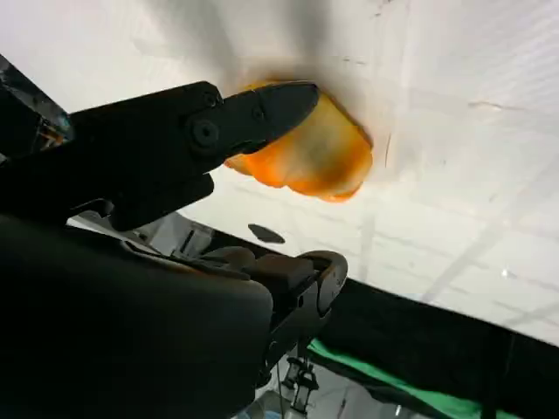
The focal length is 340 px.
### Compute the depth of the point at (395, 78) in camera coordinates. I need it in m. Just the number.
0.155

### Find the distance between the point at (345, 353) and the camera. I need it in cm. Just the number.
76.2

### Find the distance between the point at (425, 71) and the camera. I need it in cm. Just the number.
14.4

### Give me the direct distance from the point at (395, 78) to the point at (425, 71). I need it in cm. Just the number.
1.4

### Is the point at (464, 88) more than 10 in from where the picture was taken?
No

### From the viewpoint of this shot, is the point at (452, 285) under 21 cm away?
No

